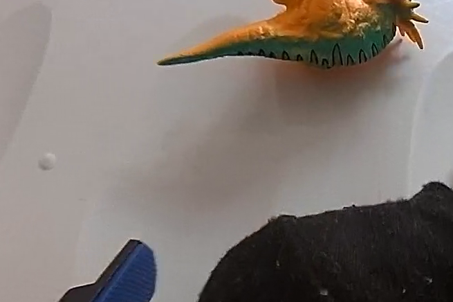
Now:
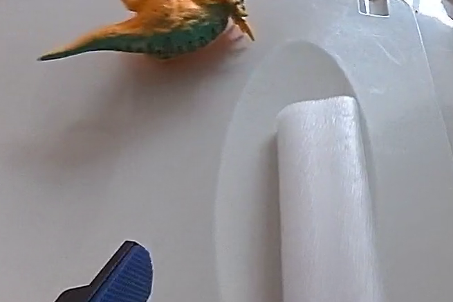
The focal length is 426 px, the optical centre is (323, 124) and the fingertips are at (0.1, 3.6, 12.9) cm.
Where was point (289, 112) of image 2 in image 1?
out of view
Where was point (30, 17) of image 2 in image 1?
[120, 2]
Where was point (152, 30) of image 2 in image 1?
[318, 33]
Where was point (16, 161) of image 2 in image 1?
[128, 196]
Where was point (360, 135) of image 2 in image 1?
out of view
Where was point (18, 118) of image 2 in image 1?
[125, 138]
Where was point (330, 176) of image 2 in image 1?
out of view
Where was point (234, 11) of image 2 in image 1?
[405, 13]
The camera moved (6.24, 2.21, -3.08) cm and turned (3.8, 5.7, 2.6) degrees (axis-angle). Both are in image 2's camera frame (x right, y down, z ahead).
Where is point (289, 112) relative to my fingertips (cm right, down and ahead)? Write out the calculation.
Match in image 1: out of view, so can't triangulate
Depth ≈ 19.3 cm
Right of the camera = (x - centre x) * depth / focal length = (289 - 323) * 19.3 / 426 = -1.5 cm
Down from the camera = (y - centre y) * depth / focal length = (112 - 124) * 19.3 / 426 = -0.5 cm
From the fingertips = (right, down, depth) - fingertips = (-1.5, -0.5, 19.3) - (0.1, 3.6, 12.9) = (-1.6, -4.1, 6.4) cm
Between the fingers? no
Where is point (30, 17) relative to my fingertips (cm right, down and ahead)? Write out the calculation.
Match in image 1: (120, 2)
Lens distortion: too large to triangulate
Depth ≈ 22.3 cm
Right of the camera ≈ -19.1 cm
Down from the camera ≈ -7.0 cm
From the fingertips = (right, down, depth) - fingertips = (-19.1, -7.0, 22.3) - (0.1, 3.6, 12.9) = (-19.2, -10.6, 9.4) cm
Between the fingers? no
